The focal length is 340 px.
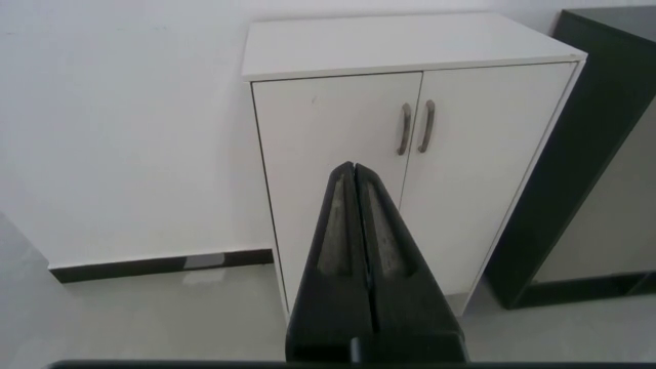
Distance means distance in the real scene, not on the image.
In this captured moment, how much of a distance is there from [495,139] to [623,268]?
26.19 inches

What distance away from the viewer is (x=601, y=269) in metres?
0.873

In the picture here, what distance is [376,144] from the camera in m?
0.534

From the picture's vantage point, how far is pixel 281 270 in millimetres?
711

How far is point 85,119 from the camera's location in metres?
0.698

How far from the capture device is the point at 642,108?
0.553 metres

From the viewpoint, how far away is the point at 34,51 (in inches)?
23.82

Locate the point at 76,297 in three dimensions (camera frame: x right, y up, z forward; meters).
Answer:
(-0.741, -0.318, 0.972)

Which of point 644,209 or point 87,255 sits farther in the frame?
point 87,255

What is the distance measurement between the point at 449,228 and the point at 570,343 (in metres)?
0.559

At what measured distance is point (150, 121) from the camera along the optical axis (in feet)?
2.365

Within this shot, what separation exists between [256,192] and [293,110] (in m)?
0.454

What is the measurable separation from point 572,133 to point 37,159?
1164 millimetres

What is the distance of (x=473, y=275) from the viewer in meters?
0.824

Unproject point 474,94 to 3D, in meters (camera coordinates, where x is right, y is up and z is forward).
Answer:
(0.222, 0.144, 0.505)

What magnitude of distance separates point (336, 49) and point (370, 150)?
0.162 m

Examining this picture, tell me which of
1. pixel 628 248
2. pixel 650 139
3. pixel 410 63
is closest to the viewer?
pixel 410 63

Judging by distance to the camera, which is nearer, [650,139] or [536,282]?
[650,139]

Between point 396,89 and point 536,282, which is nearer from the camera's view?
point 396,89

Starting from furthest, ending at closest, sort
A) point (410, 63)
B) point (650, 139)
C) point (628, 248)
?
point (628, 248)
point (650, 139)
point (410, 63)

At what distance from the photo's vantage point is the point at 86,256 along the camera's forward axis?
0.959m

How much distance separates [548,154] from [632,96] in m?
0.200

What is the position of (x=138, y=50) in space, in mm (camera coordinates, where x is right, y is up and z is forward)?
(-358, 264, 627)
